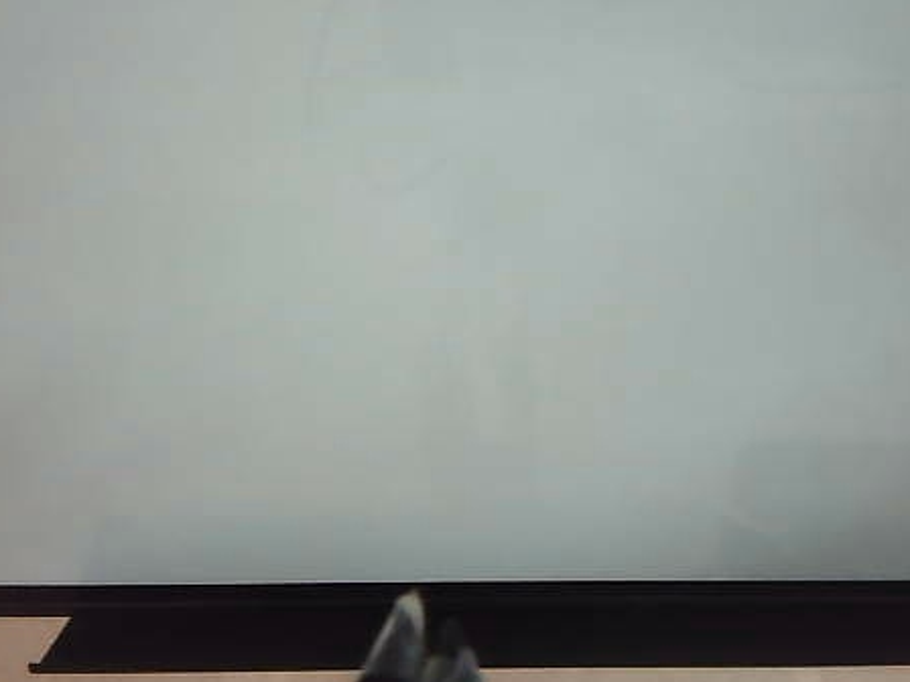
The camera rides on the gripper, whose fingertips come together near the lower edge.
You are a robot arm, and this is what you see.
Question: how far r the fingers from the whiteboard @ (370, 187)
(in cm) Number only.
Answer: 36.4

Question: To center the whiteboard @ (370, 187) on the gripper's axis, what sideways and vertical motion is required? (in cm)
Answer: left: 6.3 and down: 9.2

